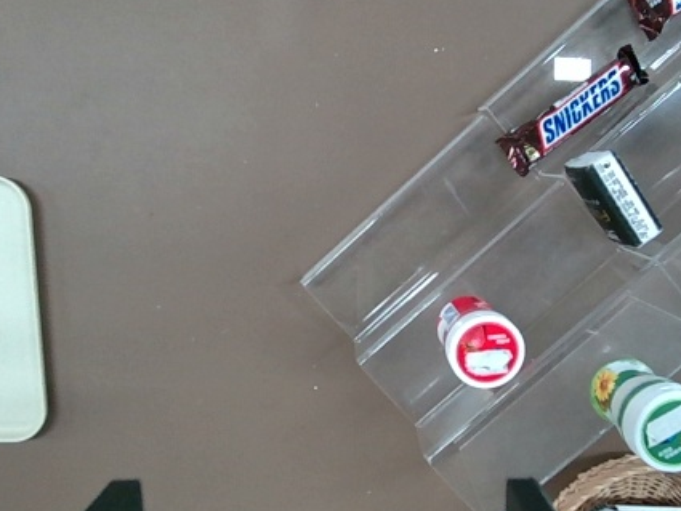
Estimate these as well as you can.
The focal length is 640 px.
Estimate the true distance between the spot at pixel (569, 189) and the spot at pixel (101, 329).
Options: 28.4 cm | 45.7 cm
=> 45.7 cm
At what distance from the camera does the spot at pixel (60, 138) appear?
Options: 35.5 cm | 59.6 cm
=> 59.6 cm
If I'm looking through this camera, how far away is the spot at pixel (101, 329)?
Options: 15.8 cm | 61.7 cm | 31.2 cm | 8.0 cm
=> 61.7 cm
